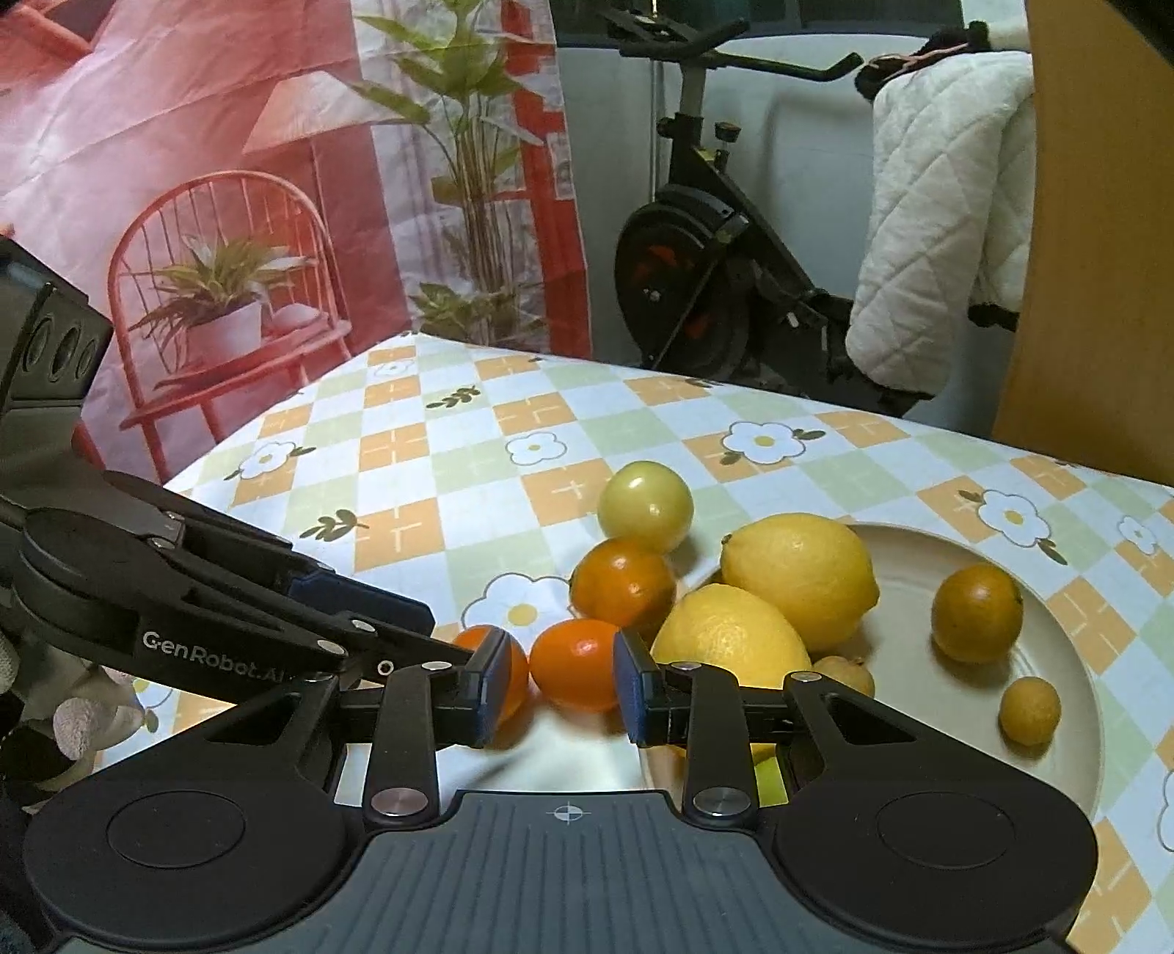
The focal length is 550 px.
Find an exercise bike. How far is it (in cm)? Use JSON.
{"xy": [711, 289], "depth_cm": 109.2}
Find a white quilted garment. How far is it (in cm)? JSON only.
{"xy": [952, 127], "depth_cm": 38.9}
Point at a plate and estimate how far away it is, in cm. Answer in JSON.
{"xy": [943, 693], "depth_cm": 17.5}
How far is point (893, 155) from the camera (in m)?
0.50
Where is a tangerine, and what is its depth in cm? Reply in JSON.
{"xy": [572, 654], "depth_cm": 19.7}
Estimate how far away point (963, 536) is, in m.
0.25
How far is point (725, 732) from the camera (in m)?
0.07
